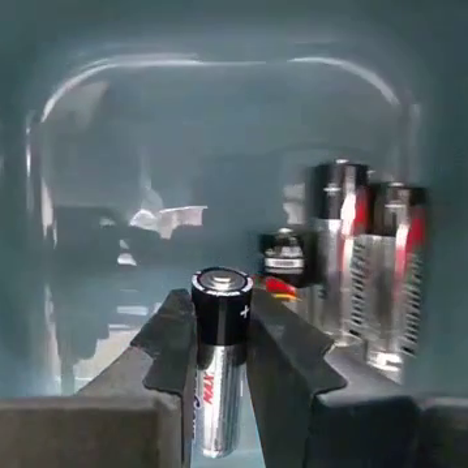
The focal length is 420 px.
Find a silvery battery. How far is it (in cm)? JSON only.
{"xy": [222, 369], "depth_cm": 9.8}
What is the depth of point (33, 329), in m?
0.14
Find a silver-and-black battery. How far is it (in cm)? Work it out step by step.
Position in the image: (389, 248)
Edge pixels: (357, 279), (420, 284)
Apparent span = sqrt((420 - 357)^2 + (284 - 279)^2) = 63 px
Actual span: about 1.9 cm
Depth = focal length * actual span / apparent span = 420 * 1.9 / 63 = 12.7 cm
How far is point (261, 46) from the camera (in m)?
0.12
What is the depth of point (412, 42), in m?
0.12
